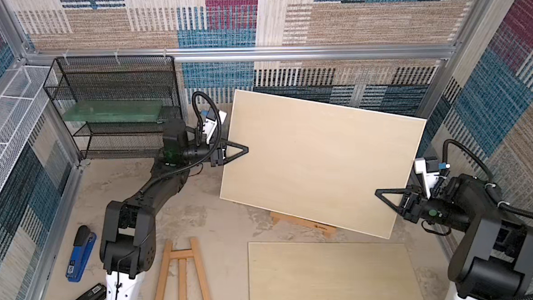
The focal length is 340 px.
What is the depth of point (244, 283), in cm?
92.5
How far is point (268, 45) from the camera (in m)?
0.965
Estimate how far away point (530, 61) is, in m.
0.744
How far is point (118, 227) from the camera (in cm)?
64.9
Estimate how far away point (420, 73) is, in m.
1.042
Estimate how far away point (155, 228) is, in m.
0.665
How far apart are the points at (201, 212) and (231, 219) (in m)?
0.095
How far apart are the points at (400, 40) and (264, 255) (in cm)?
71.1
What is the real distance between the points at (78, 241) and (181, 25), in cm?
65.1
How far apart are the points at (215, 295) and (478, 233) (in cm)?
60.2
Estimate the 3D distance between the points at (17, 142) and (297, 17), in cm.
74.5
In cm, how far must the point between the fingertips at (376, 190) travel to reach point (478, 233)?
30.1
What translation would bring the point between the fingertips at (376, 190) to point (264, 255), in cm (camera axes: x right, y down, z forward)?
-25.8, 18.8, 14.0
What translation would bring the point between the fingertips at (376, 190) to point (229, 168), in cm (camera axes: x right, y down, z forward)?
-35.9, -5.7, 10.0
